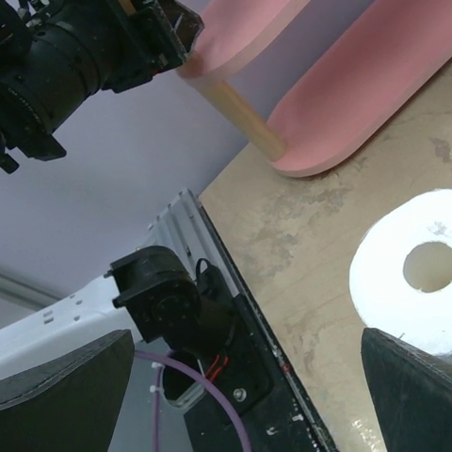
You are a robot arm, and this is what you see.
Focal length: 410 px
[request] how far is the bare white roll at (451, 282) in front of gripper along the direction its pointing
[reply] 7.5 centimeters
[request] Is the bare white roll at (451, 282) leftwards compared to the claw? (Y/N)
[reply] N
